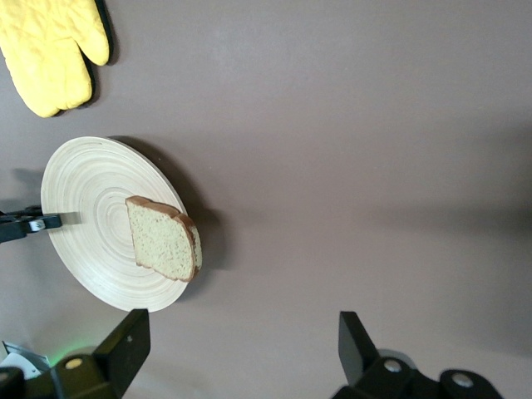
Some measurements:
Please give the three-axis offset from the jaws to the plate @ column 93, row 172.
259 millimeters left, 65 millimeters up and 348 millimeters forward.

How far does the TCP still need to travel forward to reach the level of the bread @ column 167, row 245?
294 millimeters.

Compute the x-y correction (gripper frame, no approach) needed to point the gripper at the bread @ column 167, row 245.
130 millimeters left and 38 millimeters down.

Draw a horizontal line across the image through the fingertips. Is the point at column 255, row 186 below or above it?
Above.

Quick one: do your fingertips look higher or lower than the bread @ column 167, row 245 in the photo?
Lower.

